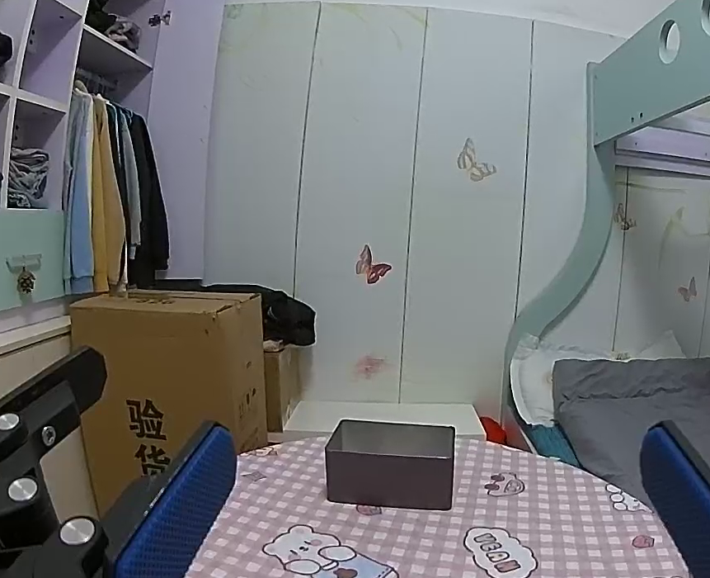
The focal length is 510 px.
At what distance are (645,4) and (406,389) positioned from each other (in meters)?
1.81

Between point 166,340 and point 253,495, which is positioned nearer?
point 253,495

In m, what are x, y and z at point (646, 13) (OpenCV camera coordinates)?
(1.130, -1.123, 1.588)

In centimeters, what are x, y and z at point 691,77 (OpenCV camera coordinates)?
(75.8, -49.5, 91.4)

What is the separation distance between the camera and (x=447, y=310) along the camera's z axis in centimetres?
176.5

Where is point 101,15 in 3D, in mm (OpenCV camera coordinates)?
(-871, -871, 1351)

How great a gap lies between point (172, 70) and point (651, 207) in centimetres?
184.2

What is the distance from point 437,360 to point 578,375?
51.4cm

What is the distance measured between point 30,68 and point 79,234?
1.795ft

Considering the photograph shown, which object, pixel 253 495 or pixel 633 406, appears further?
pixel 633 406

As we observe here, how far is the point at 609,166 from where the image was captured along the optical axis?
161.7cm

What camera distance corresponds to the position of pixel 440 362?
5.862ft

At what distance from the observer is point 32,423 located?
110mm

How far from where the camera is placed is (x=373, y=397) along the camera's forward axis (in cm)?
181.9

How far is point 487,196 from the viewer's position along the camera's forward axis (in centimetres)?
170.7

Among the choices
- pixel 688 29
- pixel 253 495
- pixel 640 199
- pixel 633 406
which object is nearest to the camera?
pixel 253 495

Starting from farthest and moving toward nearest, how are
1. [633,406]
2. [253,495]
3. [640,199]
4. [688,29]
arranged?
1. [640,199]
2. [633,406]
3. [688,29]
4. [253,495]

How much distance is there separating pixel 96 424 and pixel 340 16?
1.56 meters

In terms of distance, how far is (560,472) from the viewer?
59.5 centimetres

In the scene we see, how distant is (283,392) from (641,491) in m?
1.04

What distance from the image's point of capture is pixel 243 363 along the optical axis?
123.0cm

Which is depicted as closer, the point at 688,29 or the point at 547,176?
the point at 688,29

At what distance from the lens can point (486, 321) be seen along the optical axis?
1.76m
